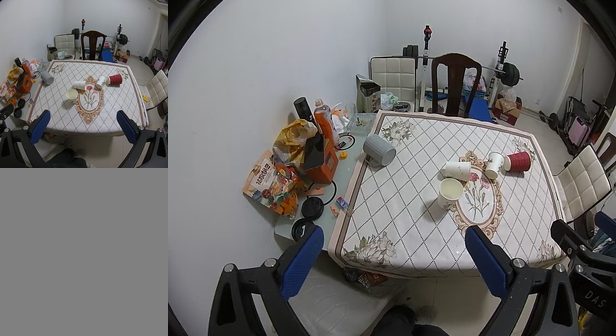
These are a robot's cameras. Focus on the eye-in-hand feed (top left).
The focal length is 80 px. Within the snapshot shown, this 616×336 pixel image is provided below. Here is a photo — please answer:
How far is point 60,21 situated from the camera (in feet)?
4.64

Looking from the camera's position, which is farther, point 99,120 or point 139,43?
point 139,43

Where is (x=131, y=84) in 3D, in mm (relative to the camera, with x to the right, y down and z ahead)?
(444, 3, 654)

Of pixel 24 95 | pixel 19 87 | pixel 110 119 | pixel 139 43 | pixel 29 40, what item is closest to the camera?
pixel 110 119

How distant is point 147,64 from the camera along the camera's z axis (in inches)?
88.39

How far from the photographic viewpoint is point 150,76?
1866 mm

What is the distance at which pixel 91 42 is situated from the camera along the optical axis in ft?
4.11

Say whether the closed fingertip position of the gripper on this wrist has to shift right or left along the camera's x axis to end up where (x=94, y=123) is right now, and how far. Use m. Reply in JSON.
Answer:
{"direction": "right", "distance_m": 0.069}

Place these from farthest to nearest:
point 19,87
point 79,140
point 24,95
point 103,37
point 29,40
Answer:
point 103,37
point 79,140
point 29,40
point 24,95
point 19,87

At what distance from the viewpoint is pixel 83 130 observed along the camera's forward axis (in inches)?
16.46

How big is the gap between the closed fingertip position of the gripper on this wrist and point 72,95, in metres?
0.37

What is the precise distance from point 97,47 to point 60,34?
1140 millimetres

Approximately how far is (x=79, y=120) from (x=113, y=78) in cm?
40.7

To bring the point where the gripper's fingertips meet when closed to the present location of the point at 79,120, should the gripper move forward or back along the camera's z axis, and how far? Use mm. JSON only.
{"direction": "forward", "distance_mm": 332}

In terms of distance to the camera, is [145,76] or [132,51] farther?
[132,51]

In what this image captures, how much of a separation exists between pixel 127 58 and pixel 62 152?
256.3 centimetres

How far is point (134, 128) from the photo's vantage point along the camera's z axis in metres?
0.07

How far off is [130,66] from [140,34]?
127.9cm

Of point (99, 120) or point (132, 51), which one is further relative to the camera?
point (132, 51)

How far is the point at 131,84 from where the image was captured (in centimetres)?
65.4

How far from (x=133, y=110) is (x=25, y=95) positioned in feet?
2.94

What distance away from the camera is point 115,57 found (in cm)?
220.2

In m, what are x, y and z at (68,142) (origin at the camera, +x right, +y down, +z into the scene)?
(-0.209, 0.788, 0.862)

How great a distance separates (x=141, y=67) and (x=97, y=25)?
191.9 centimetres

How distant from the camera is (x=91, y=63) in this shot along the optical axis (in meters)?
0.83

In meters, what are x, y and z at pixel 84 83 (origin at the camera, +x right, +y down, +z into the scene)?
(0.004, -0.006, 0.561)

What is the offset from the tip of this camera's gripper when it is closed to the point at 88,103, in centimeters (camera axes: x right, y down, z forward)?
(2.9, 9.2, 40.8)
